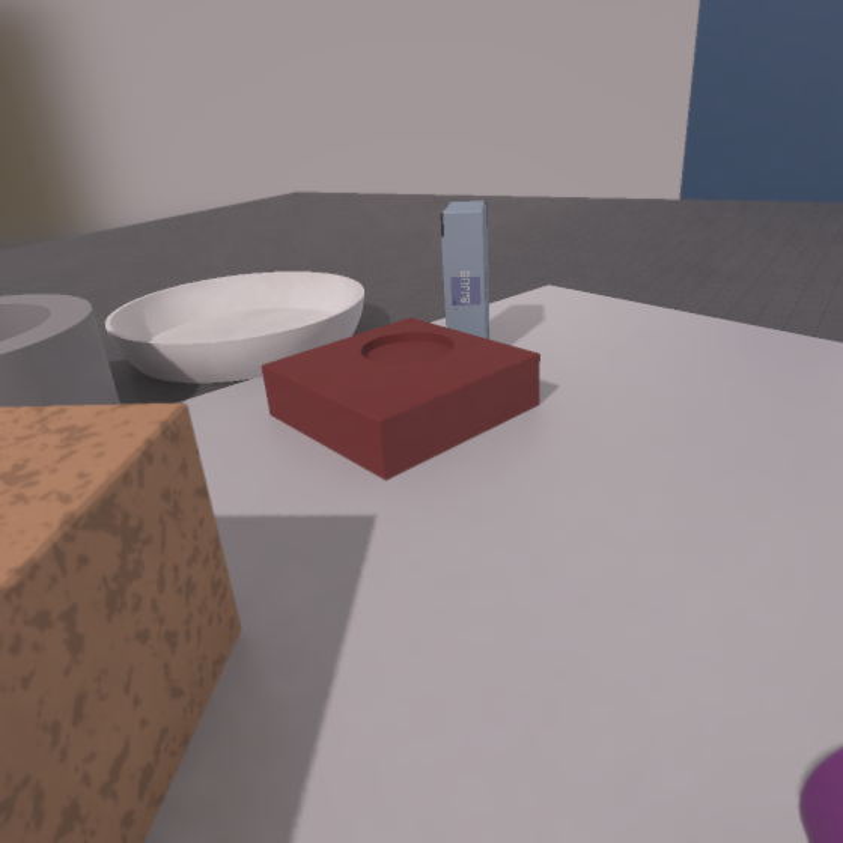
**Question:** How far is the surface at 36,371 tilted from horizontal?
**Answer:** 90 deg

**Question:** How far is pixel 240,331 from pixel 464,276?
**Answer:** 5.9 in

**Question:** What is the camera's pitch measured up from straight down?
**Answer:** 64 deg

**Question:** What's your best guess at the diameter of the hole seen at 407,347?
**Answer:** 1.6 in

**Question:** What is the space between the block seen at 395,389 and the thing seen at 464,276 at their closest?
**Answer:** 0.3 in

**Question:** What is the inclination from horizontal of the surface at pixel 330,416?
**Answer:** 90 deg

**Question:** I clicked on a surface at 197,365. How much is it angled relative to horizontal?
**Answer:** 68 deg

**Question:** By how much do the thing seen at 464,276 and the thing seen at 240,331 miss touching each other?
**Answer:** 2.0 in

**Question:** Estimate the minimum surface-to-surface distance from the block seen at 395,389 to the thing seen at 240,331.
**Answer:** 1.2 in

